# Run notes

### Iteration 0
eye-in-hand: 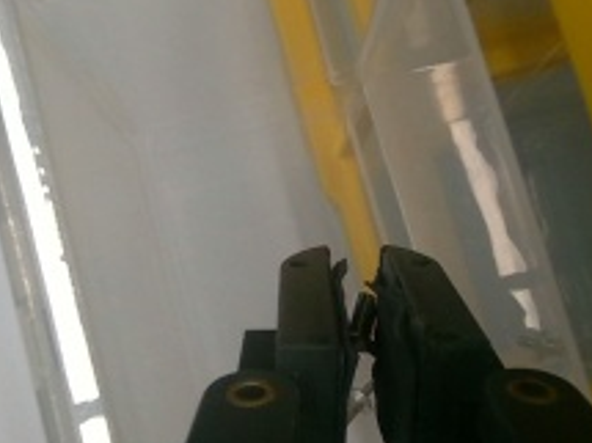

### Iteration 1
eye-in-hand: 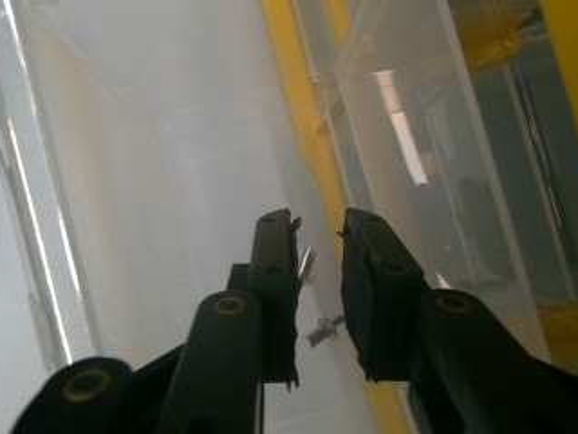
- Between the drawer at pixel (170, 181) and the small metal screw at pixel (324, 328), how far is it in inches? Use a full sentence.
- The straight-line distance between the small metal screw at pixel (324, 328) and the drawer at pixel (170, 181) is 5.4 inches.
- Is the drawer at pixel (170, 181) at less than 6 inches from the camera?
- No.
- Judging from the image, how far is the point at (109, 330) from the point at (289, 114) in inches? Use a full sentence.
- A straight line from the point at (109, 330) to the point at (289, 114) would be 7.1 inches long.
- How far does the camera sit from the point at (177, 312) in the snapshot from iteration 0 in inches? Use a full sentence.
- Seen from the camera, the point at (177, 312) in the snapshot from iteration 0 lies at a depth of 10.9 inches.
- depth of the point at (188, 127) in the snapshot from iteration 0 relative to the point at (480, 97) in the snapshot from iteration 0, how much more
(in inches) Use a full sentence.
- Along the optical axis, the point at (188, 127) in the snapshot from iteration 0 is offset behind the point at (480, 97) in the snapshot from iteration 0 by 7.4 inches.
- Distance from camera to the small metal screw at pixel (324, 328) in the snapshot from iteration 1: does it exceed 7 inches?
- Yes.
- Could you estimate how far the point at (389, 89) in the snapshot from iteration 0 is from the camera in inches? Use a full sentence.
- Seen from the camera, the point at (389, 89) in the snapshot from iteration 0 lies at a depth of 6.1 inches.
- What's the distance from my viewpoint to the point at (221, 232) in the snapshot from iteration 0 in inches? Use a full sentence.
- In camera coordinates, the point at (221, 232) in the snapshot from iteration 0 has a depth of 11.2 inches.
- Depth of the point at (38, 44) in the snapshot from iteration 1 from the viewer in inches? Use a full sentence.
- Seen from the camera, the point at (38, 44) in the snapshot from iteration 1 lies at a depth of 9.8 inches.
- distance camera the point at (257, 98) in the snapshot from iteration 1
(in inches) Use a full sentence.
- The photo places the point at (257, 98) in the snapshot from iteration 1 at a depth of 10.2 inches.
